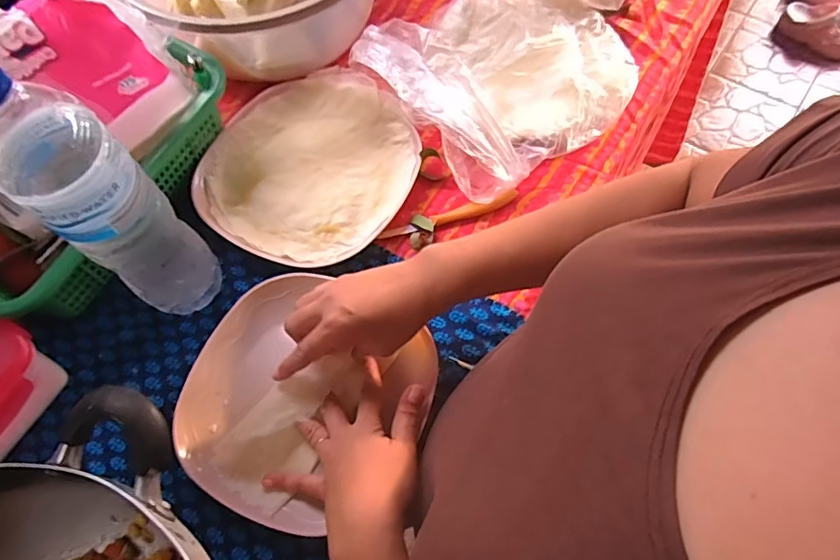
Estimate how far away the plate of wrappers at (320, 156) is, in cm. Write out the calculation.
Endpoints: (372, 77), (246, 251)
True span: about 22.7 cm
Span in pixels = sqrt((372 - 246)^2 + (251 - 77)^2) = 215 px
Focal length: about 510 px
Distance = focal length * true span / span in pixels = 510 * 22.7 / 215 = 53.8 cm
